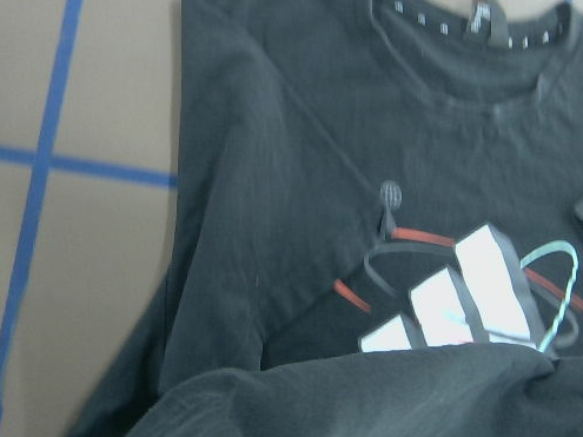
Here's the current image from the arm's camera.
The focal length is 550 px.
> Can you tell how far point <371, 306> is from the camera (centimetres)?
38.2 centimetres
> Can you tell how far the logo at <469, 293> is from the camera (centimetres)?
40.4 centimetres
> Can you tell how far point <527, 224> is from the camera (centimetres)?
42.7 centimetres
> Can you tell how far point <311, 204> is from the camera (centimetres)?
38.2 centimetres
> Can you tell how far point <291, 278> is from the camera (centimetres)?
36.9 centimetres
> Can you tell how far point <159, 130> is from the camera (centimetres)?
36.5 centimetres
